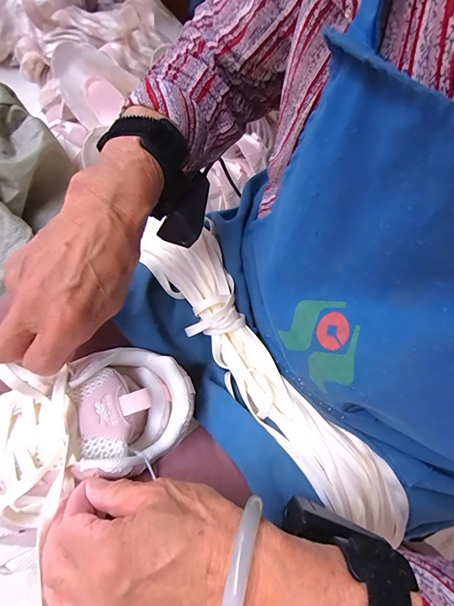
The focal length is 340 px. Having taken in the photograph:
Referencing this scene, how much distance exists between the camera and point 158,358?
0.299 meters

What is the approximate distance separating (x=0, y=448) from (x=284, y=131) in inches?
12.19

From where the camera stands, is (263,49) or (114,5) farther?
(114,5)

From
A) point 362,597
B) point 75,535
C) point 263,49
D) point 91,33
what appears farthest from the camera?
point 91,33

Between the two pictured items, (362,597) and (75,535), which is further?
(75,535)

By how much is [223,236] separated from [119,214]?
0.555ft

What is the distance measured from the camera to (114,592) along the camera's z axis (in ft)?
0.525

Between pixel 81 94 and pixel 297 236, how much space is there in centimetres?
75.1

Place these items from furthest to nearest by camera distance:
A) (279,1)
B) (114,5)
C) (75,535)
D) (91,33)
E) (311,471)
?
(114,5) > (91,33) > (311,471) > (279,1) > (75,535)

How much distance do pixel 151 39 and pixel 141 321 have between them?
3.680 feet

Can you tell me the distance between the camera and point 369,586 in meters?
0.166

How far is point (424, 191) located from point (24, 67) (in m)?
1.246

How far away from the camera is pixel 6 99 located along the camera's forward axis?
0.675m

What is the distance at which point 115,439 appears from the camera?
0.817 feet

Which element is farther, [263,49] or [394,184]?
[263,49]

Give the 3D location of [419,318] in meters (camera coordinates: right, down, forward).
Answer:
(0.101, 0.008, 0.179)

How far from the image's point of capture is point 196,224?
281mm

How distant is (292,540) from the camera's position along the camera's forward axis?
17.8cm

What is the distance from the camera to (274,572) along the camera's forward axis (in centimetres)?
16.3

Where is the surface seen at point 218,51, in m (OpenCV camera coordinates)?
(-0.007, -0.194, 0.265)

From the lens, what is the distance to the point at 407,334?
18.4 centimetres

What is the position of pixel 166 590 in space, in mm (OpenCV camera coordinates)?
(-29, 138, 164)

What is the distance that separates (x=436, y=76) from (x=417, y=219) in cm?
5.9
